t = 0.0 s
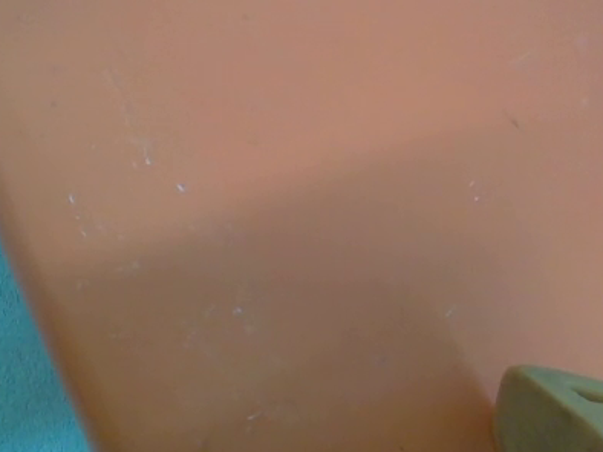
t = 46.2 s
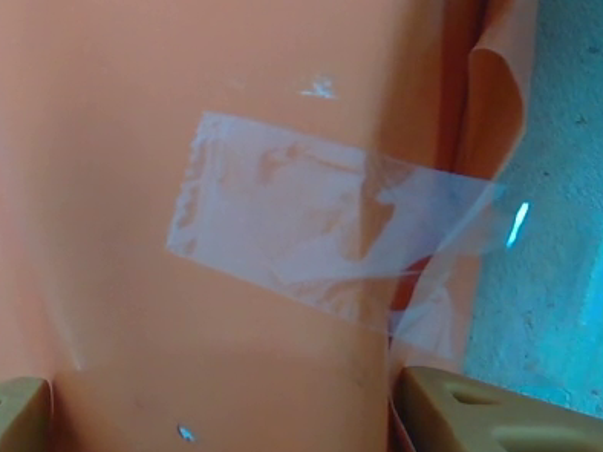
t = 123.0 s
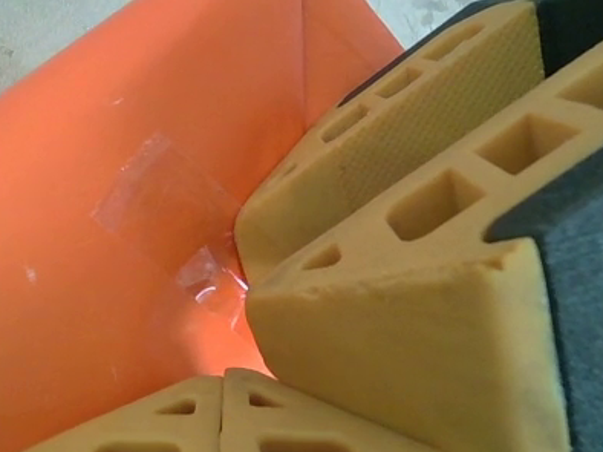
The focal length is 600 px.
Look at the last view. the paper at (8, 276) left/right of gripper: left
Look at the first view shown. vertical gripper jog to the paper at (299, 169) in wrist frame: 31 millimeters up
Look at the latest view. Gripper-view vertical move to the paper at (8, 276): up
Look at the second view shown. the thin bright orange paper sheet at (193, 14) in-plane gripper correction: 4 millimeters left and 56 millimeters up
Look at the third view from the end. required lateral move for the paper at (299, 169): right
